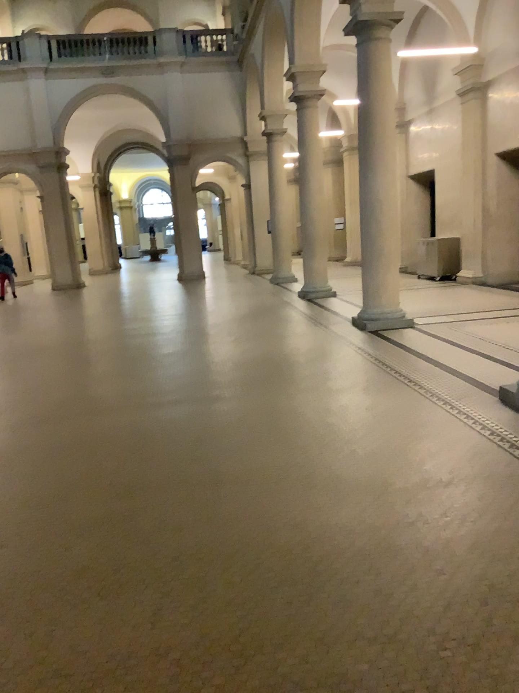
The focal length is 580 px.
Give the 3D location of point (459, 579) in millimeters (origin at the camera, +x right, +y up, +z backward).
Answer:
(878, -1047, -2512)

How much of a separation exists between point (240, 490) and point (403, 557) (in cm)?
113

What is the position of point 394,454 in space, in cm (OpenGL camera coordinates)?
(91, -77, -386)

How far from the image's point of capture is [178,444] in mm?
4344

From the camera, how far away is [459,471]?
354 cm

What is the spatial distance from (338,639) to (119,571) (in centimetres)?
110

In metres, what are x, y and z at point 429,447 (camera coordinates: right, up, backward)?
(1.17, -0.74, -3.94)

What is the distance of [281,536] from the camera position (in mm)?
2959

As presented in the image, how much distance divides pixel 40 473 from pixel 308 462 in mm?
1831

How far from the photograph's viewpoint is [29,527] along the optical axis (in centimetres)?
321

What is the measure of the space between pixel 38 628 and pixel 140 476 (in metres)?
1.48

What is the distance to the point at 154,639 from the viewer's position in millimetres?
2264

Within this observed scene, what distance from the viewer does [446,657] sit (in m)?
2.07

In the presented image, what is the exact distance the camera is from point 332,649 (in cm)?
214

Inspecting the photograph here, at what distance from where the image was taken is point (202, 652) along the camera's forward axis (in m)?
2.18

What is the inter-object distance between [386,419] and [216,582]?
2.30 meters

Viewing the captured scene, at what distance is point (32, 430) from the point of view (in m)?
4.83
